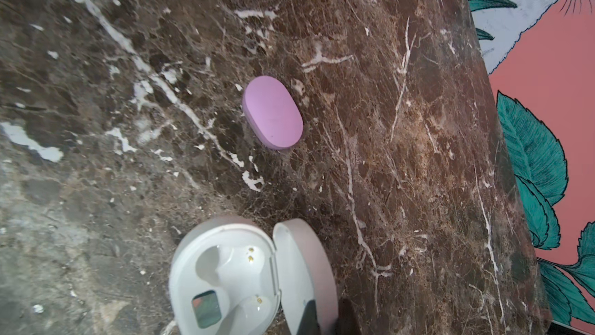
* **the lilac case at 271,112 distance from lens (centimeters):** 19.6
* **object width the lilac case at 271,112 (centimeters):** 4.3
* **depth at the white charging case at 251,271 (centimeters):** 10.2
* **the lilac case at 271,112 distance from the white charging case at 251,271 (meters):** 0.131
